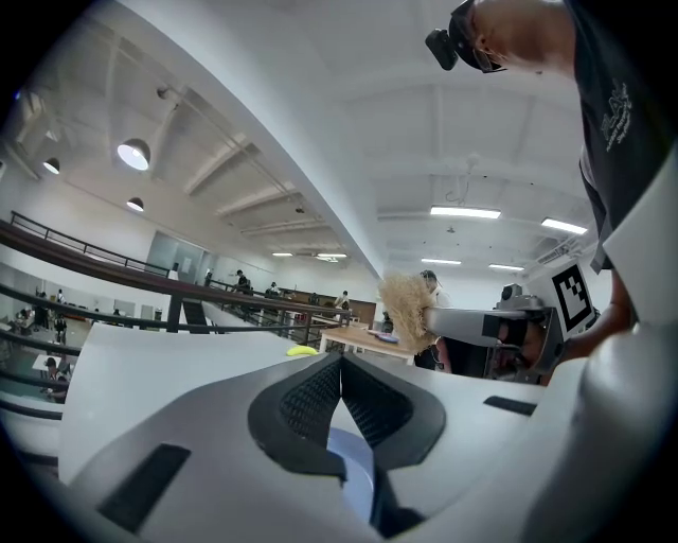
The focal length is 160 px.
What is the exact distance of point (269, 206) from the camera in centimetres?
456.0

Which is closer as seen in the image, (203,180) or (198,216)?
(203,180)

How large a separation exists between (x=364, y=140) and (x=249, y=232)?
5764mm

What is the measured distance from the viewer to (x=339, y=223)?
222.9 centimetres

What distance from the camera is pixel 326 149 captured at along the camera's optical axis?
1.68 meters

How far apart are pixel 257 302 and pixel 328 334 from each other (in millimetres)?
894

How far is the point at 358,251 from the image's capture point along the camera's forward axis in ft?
10.47

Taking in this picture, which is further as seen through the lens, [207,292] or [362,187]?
[362,187]

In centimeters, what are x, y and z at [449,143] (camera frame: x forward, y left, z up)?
(188.7, -184.1, 216.8)

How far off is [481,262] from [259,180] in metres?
7.97

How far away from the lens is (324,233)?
18.520ft

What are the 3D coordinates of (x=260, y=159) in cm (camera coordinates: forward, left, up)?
(292.8, 174.7, 257.9)

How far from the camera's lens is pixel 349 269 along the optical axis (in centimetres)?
635.5

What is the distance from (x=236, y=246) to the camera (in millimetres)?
6157

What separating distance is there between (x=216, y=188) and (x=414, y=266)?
733.5 centimetres

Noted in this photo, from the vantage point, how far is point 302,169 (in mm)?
1341

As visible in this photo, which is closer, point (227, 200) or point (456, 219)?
point (456, 219)

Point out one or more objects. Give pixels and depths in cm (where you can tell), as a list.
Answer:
- plate [355, 471]
- sponge [405, 311]: 15.6 cm
